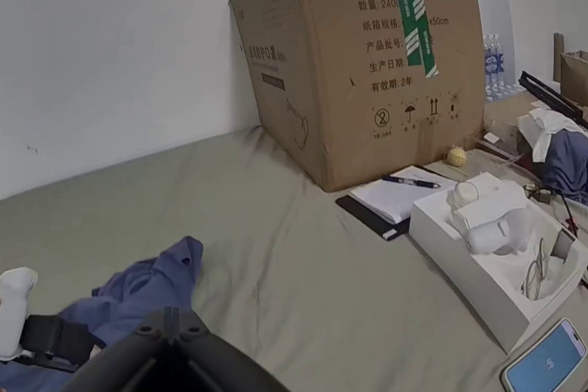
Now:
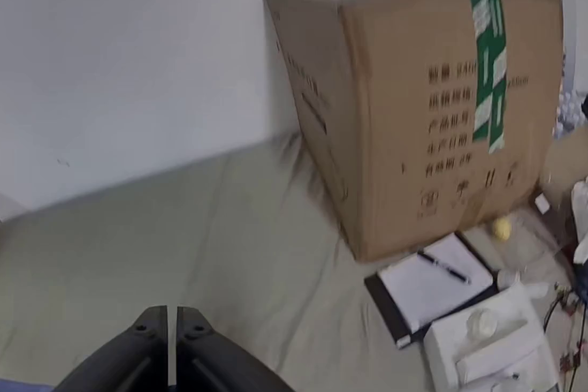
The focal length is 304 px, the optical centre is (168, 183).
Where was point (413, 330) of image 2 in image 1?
[396, 222]
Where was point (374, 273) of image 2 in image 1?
[344, 195]
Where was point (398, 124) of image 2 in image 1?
[340, 41]
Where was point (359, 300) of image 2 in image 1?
[334, 214]
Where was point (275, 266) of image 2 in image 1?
[246, 203]
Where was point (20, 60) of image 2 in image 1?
[8, 44]
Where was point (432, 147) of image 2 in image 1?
[374, 65]
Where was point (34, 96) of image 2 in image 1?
[15, 79]
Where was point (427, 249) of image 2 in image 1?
[390, 175]
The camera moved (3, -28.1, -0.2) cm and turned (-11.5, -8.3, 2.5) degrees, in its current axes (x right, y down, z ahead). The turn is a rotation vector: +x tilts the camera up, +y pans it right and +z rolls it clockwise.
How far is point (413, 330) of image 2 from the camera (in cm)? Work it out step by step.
Match in image 1: (396, 222)
Lens distortion: too large to triangulate
Estimated depth ≈ 37.2 cm
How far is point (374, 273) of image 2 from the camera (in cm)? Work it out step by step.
Match in image 1: (344, 195)
Lens distortion: too large to triangulate
Estimated depth ≈ 50.8 cm
